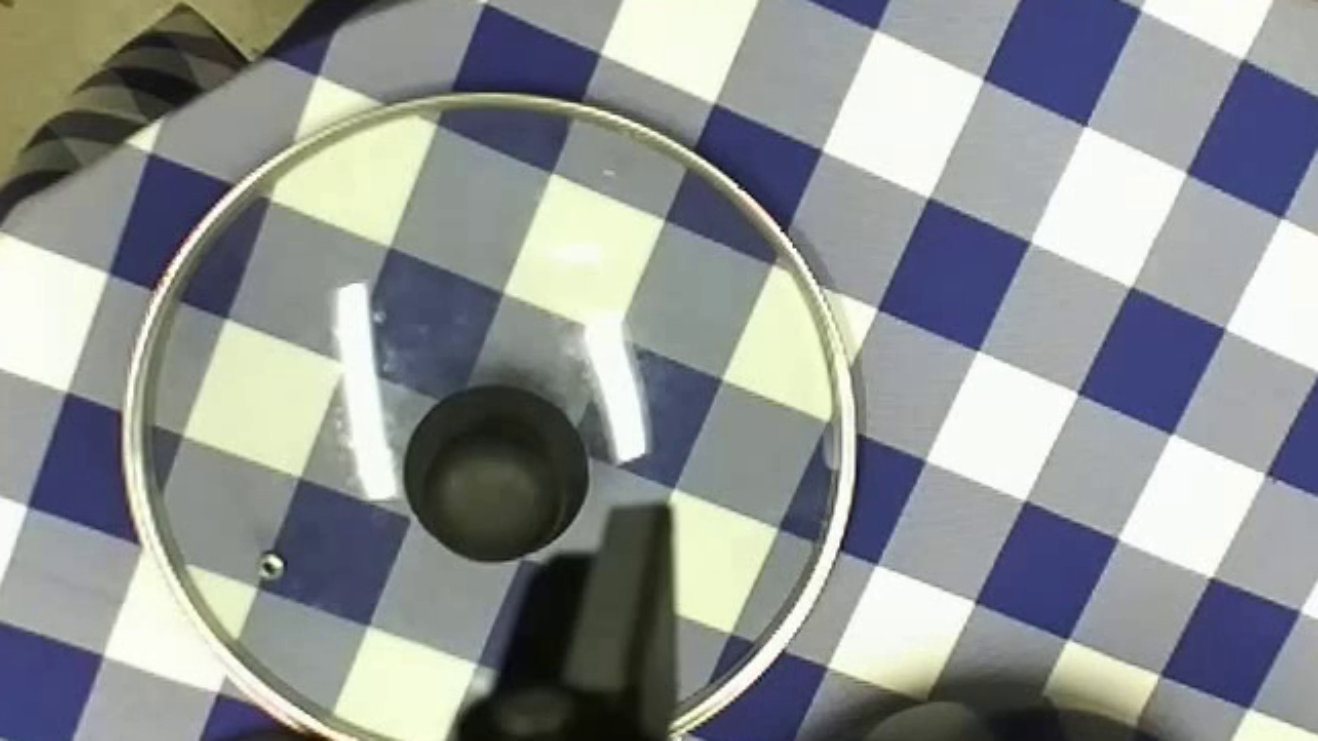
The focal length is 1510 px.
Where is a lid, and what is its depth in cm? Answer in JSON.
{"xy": [491, 331], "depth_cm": 51.5}
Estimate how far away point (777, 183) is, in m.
0.51
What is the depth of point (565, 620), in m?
0.14
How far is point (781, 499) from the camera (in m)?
0.54
